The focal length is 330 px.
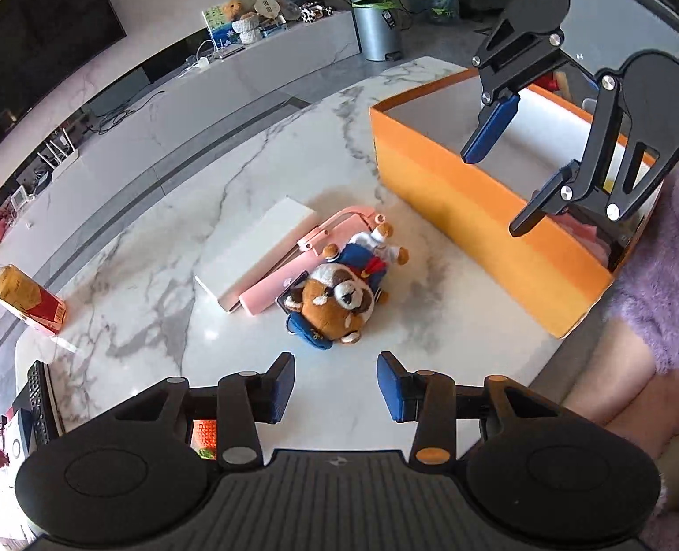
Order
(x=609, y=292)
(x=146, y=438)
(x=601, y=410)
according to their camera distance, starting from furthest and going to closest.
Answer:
(x=609, y=292) > (x=601, y=410) > (x=146, y=438)

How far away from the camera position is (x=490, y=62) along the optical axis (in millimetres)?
158

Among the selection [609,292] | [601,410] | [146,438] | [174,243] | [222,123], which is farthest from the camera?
[222,123]

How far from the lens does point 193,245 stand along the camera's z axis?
1.414 feet

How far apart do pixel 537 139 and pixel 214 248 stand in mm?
469

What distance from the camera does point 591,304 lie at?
200 mm

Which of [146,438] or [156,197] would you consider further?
[156,197]

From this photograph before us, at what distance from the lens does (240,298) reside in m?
0.332

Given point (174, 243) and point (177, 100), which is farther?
point (177, 100)

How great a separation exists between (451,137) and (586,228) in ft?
0.896

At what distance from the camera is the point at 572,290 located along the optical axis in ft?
0.706

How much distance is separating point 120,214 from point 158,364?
1.308m

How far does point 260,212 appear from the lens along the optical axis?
0.437 meters

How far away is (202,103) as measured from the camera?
141.2 cm

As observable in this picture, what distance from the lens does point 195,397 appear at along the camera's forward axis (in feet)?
0.282

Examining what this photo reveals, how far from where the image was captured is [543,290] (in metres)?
0.249

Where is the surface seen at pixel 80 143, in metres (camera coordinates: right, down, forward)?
(-1.364, -0.709, 1.234)

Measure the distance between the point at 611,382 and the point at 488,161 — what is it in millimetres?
325

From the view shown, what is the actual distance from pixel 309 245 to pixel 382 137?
15.1 centimetres

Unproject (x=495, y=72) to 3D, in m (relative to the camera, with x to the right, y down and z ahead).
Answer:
(0.096, -0.125, 0.158)

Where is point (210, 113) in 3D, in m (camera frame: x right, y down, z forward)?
(-0.667, -0.848, 1.479)

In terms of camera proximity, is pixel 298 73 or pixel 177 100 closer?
pixel 177 100

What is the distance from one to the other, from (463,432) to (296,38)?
1.911 m
